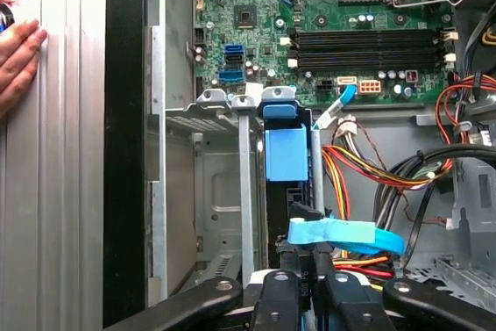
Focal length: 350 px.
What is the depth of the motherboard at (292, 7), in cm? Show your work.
True size ≈ 24.4 cm
Opposite edges: (195, 7), (452, 7)
Size in pixels = 452 − 195 = 257 px
Depth = focal length × true size ÷ size in pixels = 350 × 24.4 ÷ 257 = 33.2 cm
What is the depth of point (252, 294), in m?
0.11
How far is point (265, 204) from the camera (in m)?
0.18
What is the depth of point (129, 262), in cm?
15.6
